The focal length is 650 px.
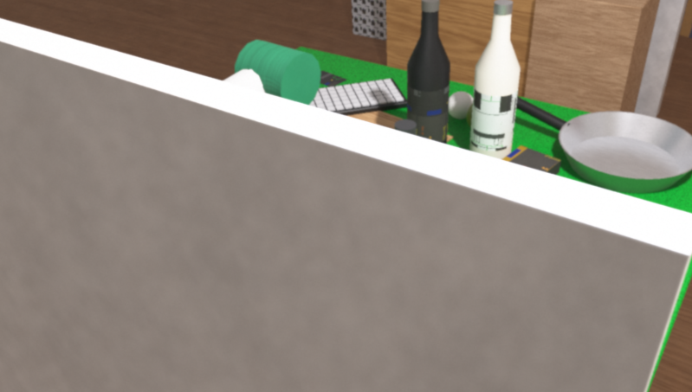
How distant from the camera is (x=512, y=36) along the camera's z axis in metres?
2.743

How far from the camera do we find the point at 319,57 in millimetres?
1673

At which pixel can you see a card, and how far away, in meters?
[330, 79], 1.560 meters

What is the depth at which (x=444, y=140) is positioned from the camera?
3.984 ft

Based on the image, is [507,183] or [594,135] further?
[594,135]

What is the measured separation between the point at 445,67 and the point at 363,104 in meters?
0.313

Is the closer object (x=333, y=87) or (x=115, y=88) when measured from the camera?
(x=115, y=88)

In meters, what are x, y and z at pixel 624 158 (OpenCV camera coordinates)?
(0.515, -0.069, 1.205)

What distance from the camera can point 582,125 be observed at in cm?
126.2

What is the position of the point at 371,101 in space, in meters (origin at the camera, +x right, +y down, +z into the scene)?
(0.057, -0.205, 1.417)

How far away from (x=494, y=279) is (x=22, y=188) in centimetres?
33.7

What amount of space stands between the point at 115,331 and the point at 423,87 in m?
0.789

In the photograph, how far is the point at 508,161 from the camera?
1.175 m

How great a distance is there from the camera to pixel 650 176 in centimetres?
115.5

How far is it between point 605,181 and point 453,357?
951 mm

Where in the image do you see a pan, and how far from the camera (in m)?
[623, 148], 1.235 m

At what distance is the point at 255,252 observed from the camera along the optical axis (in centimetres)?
30.9

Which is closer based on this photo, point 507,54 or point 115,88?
point 115,88

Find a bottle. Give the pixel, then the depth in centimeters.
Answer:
(495, 89), 111.2 centimeters

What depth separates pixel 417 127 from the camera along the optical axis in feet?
3.898
